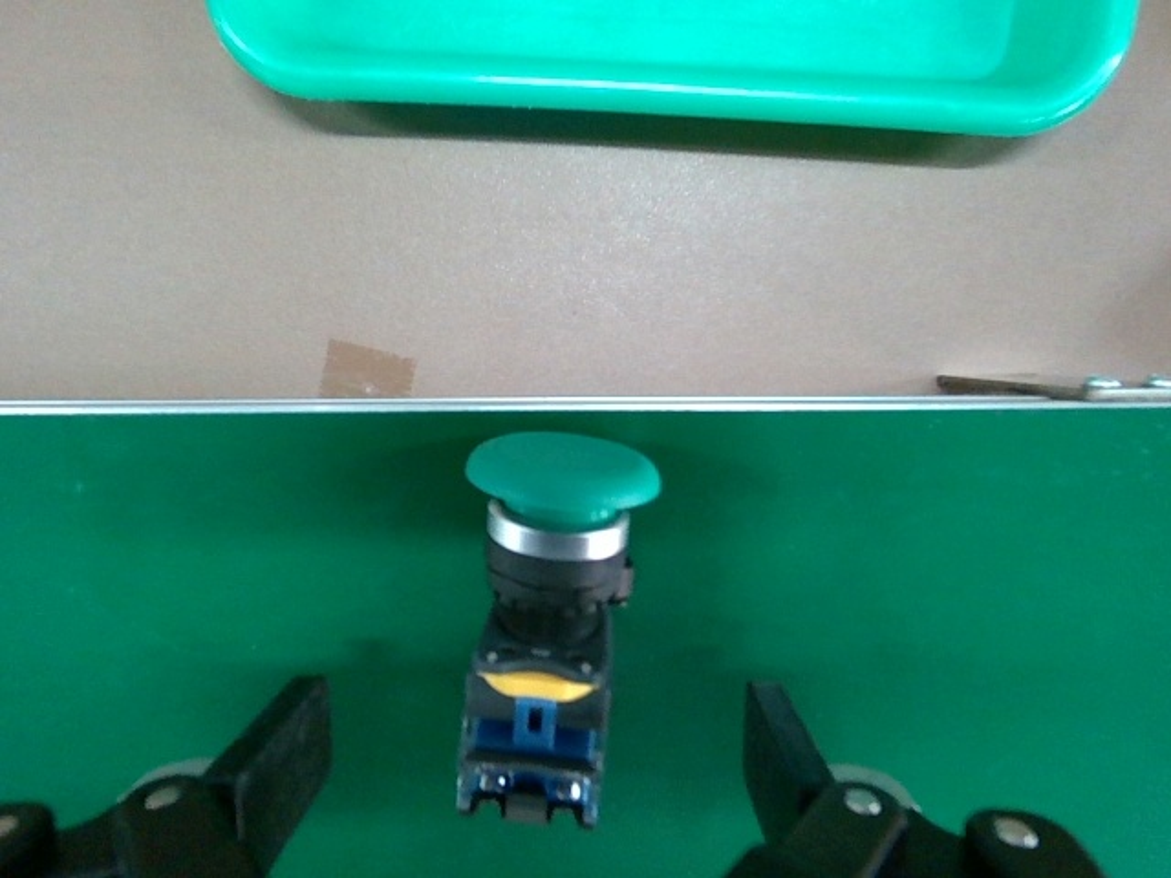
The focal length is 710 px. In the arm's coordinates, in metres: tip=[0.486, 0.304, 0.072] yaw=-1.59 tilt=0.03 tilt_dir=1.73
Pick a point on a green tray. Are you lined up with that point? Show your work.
Green tray: at (928, 64)
Going straight down, the gripper lands at: (543, 699)
Offset right in the picture ≈ 0.114 m
Offset up in the picture ≈ 0.166 m
Picture right, in the arm's axes = (cos(yaw), sin(yaw)) = (cos(-1.59), sin(-1.59)) = (-0.019, -1.000)
Picture up, in the arm's axes = (-sin(yaw), cos(yaw)) = (1.000, -0.019)
Move = offset right * picture right + offset up * picture up = 0.114 * (-0.019, -1.000) + 0.166 * (1.000, -0.019) = (0.164, -0.117) m
New position = tip + move = (0.486, 0.304) + (0.164, -0.117) = (0.650, 0.187) m
Length of the move = sqrt(0.164^2 + (-0.117)^2) = 0.201 m
Lined up (within 0.02 m)? 0.201 >= 0.02, so no
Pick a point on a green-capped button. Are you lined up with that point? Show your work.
Green-capped button: at (558, 480)
Going straight down, the gripper lands at: (543, 699)
Offset right in the picture ≈ 0.005 m
Offset up in the picture ≈ 0.054 m
Picture right, in the arm's axes = (cos(yaw), sin(yaw)) = (cos(-1.59), sin(-1.59)) = (-0.019, -1.000)
Picture up, in the arm's axes = (-sin(yaw), cos(yaw)) = (1.000, -0.019)
Move = offset right * picture right + offset up * picture up = 0.005 * (-0.019, -1.000) + 0.054 * (1.000, -0.019) = (0.054, -0.006) m
New position = tip + move = (0.486, 0.304) + (0.054, -0.006) = (0.540, 0.298) m
Length of the move = sqrt(0.054^2 + (-0.006)^2) = 0.054 m
Lined up (within 0.02 m)? 0.054 >= 0.02, so no
